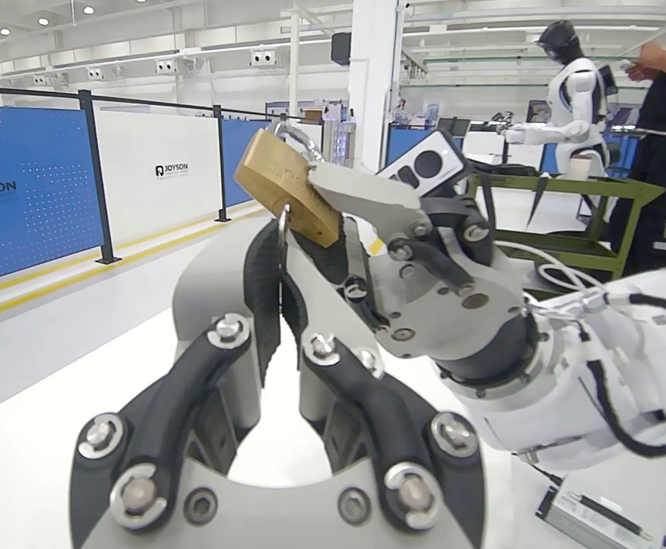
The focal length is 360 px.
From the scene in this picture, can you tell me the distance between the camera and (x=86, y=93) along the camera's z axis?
6.600 ft

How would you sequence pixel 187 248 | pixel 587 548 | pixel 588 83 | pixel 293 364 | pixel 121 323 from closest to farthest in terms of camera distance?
pixel 293 364, pixel 587 548, pixel 121 323, pixel 588 83, pixel 187 248

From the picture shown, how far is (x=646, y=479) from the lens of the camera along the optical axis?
1186 millimetres

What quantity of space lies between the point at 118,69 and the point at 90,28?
121.5 centimetres

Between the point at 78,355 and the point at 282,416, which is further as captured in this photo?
the point at 78,355

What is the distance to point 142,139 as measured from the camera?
98.52 inches

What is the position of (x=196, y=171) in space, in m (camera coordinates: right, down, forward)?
(-1.248, -0.942, 3.143)

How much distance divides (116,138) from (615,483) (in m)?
3.051

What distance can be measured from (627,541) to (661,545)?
0.321ft

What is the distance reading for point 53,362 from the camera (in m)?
1.371

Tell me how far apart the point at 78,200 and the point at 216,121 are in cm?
163.0

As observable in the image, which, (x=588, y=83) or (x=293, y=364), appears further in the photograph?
(x=588, y=83)

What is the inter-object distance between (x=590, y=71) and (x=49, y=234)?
3.263 m

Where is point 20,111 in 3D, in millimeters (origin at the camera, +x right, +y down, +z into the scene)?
(-1677, -873, 1658)

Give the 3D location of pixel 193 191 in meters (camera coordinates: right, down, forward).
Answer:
(-1.279, -0.764, 3.160)

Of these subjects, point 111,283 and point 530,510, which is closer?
point 530,510

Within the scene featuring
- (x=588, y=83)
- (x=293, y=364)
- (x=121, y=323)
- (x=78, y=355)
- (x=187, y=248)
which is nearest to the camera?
(x=293, y=364)

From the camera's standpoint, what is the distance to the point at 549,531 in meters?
0.999

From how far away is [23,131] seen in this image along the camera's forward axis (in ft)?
5.545

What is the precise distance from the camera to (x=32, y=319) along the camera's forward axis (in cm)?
159.8

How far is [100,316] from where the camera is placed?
172.4 centimetres

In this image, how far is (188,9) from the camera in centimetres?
611.2

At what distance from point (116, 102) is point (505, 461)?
2.865 m
